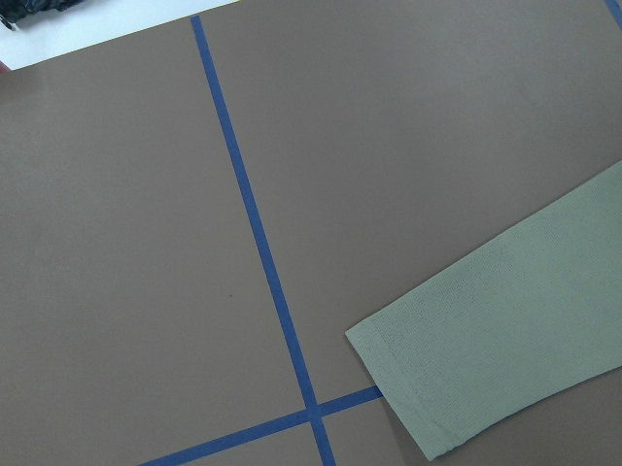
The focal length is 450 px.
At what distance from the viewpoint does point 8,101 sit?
445 mm

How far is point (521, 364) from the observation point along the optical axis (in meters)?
0.37

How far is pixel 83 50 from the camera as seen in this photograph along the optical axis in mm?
456

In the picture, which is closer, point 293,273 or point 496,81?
point 293,273

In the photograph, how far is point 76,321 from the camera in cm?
39.3

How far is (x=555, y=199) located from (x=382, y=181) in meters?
0.15

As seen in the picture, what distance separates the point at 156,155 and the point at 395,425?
319 millimetres

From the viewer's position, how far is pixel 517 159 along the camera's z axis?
0.41 m

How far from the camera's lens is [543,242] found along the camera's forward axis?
39.5 centimetres

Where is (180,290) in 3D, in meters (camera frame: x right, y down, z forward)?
(-0.115, 0.048, 0.396)

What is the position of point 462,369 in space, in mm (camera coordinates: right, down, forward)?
(124, 110, 373)

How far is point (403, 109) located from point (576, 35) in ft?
0.62

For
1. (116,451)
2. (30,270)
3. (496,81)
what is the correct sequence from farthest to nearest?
(496,81) > (30,270) > (116,451)

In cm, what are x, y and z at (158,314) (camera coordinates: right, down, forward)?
(-13.2, 6.8, 39.2)

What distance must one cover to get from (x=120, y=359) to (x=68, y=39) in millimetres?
419

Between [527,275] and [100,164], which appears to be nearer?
[527,275]

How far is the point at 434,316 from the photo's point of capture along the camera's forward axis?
38.3 cm

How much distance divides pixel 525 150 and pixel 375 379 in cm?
24.7

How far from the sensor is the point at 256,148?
42.4 centimetres

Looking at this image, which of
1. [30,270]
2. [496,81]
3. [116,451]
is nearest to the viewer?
[116,451]

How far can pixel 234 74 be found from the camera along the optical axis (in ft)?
1.45

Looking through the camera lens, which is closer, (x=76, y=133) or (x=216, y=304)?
(x=216, y=304)

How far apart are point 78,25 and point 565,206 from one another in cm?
59.5
